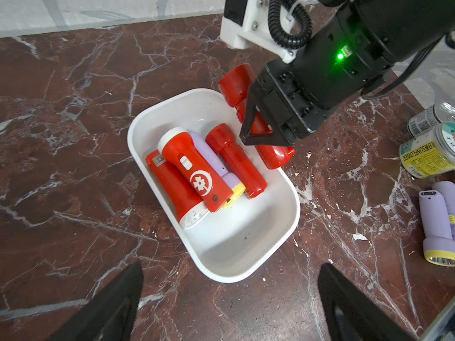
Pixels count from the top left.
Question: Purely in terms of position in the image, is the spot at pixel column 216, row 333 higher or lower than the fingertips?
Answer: lower

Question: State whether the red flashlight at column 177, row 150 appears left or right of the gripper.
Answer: left

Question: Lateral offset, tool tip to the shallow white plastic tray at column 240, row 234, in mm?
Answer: right 16

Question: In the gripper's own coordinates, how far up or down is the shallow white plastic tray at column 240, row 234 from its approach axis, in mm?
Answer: down 151

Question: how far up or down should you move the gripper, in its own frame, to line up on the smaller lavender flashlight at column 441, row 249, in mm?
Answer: down 190

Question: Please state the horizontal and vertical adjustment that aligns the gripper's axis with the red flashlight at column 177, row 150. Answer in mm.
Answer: left 69; down 26

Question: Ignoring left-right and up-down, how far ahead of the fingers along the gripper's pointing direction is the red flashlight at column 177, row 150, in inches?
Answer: 7.3

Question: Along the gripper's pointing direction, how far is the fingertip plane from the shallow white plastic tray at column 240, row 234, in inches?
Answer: 6.6

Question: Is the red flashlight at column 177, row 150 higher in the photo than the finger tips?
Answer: yes

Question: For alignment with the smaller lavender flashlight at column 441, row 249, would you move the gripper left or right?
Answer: right

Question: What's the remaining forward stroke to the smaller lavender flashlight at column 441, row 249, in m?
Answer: 0.173

